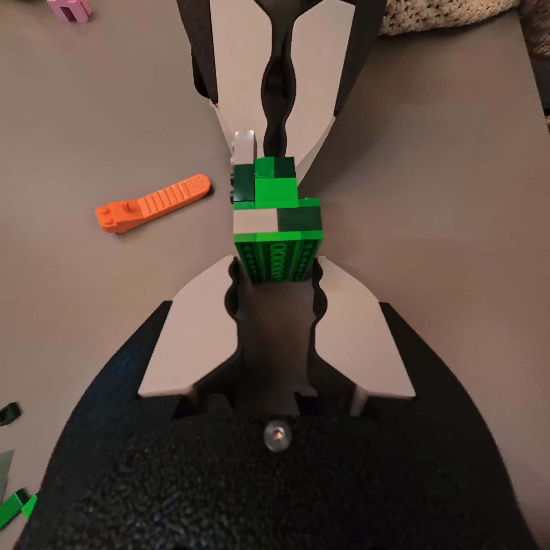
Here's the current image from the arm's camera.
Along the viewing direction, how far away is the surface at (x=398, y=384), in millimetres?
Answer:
Roughly 64mm from the viewpoint.
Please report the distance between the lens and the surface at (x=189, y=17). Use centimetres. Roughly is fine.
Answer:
Estimated at 10cm.
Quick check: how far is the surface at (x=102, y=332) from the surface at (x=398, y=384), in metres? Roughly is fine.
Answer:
0.15m
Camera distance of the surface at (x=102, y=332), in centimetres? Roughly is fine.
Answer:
It's 13cm away.
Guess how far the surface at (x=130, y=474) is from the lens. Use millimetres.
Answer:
The camera is 44mm from the surface at (x=130, y=474).
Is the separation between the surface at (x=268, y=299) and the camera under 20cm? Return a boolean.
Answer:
true
